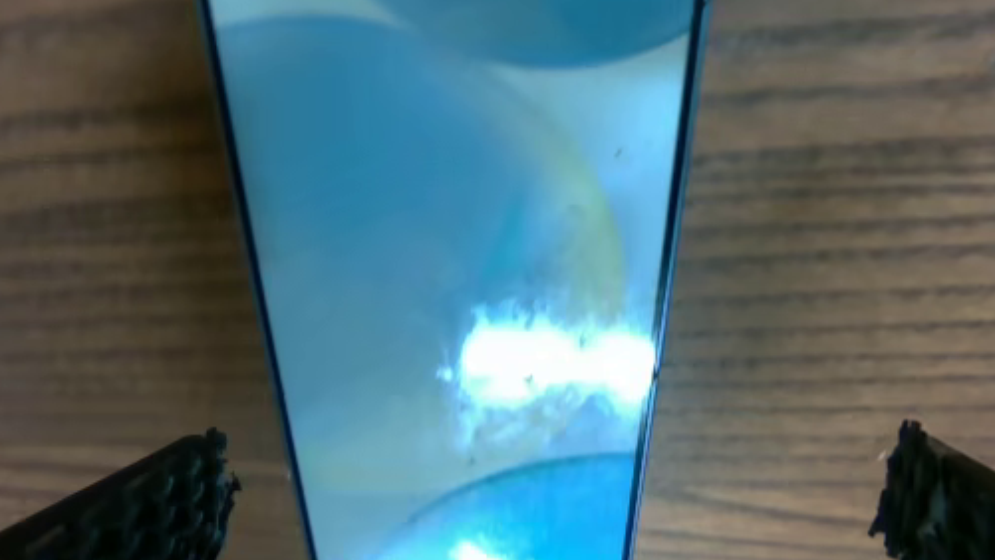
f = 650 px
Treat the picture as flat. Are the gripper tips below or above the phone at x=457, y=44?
Below.
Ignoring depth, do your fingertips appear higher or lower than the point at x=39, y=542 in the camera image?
Higher.
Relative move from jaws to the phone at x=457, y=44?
Left 1.1cm / up 5.7cm / forward 2.9cm.
